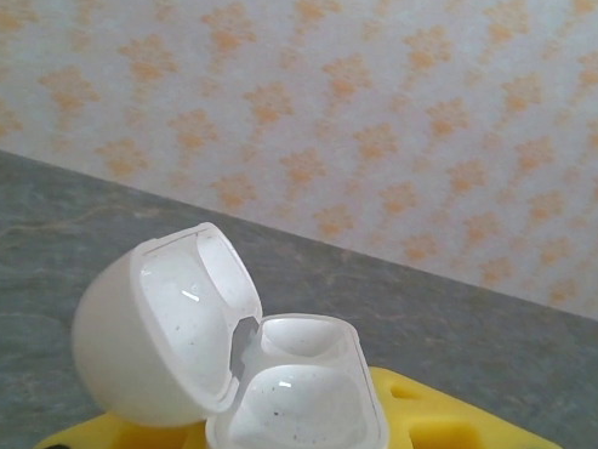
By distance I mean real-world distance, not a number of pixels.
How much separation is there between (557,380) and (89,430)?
69.8 cm

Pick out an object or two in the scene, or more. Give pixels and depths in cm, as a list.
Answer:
- white charging case (292, 443): 6.1 cm

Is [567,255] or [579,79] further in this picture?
[567,255]

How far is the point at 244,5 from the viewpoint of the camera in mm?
494

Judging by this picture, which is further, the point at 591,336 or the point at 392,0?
the point at 591,336

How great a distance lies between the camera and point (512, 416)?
21.04 inches

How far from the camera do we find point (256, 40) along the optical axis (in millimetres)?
516

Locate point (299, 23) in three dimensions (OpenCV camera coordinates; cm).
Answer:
(0.0, -21.7, 51.1)

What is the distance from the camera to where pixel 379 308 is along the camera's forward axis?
600mm

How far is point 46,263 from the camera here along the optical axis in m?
0.435

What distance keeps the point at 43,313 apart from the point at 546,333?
685 millimetres

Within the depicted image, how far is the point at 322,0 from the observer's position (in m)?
0.502

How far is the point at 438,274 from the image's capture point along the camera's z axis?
2.432 ft

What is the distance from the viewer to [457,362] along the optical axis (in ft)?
1.894

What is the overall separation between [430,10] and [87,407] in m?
0.505

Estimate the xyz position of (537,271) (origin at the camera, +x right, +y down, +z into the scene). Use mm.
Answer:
(381, 74, 766)

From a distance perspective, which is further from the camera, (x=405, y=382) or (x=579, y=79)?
(x=579, y=79)

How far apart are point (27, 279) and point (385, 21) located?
44.4cm
